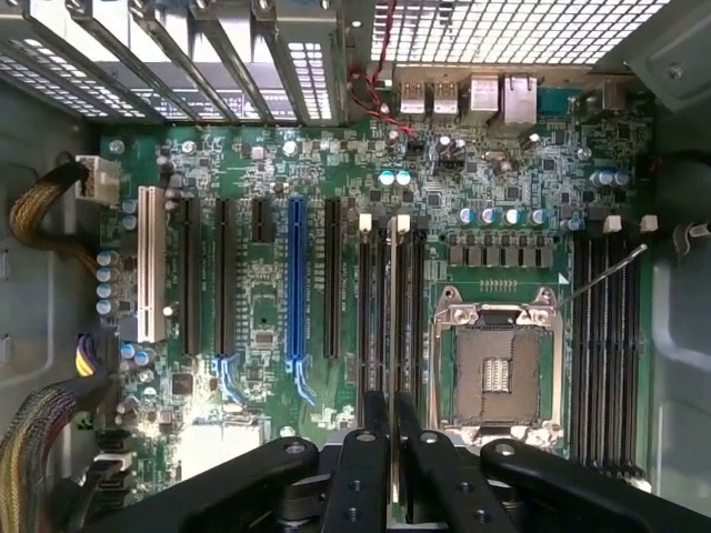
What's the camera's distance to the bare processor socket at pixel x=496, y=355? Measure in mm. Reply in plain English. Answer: Seen from the camera, the bare processor socket at pixel x=496, y=355 lies at a depth of 252 mm.
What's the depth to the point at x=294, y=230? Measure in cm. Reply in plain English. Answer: Relative to the camera, the point at x=294, y=230 sits at a depth of 24.3 cm.
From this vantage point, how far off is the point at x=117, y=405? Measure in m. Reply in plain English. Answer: Relative to the camera, the point at x=117, y=405 sits at a depth of 0.251 m.
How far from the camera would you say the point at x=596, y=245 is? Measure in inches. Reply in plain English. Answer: Measured from the camera, the point at x=596, y=245 is 9.8 in away.
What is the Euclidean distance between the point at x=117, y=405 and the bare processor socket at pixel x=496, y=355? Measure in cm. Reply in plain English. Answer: The real-world distance between the point at x=117, y=405 and the bare processor socket at pixel x=496, y=355 is approximately 22.1 cm.
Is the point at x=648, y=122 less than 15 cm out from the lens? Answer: No.
